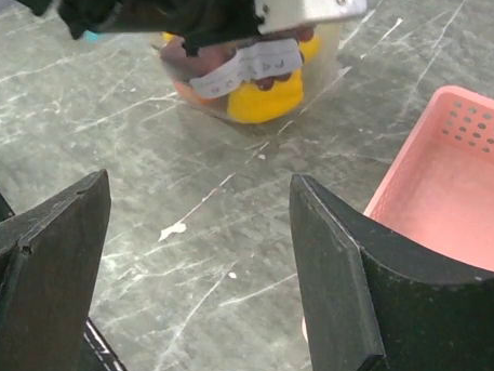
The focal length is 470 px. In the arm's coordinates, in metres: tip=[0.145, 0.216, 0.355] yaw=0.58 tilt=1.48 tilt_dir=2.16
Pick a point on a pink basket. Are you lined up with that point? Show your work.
Pink basket: at (478, 196)
Where the gripper would land if lowered straight down: (270, 360)
Error right in the picture ~ 0.229 m
Error up in the picture ~ 0.151 m
Picture right, in the arm's axes = (cos(yaw), sin(yaw)) = (cos(0.58), sin(0.58)) = (0.836, 0.548)
Picture up, in the arm's axes = (-sin(yaw), cos(yaw)) = (-0.548, 0.836)
Move = error right * picture right + error up * picture up = 0.229 * (0.836, 0.548) + 0.151 * (-0.548, 0.836) = (0.109, 0.252) m
Goal = tip + move = (0.145, 0.216) + (0.109, 0.252) = (0.254, 0.468) m
Length of the move = sqrt(0.109**2 + 0.252**2) = 0.275 m
Lined up (within 0.02 m)? 0.275 >= 0.02, so no
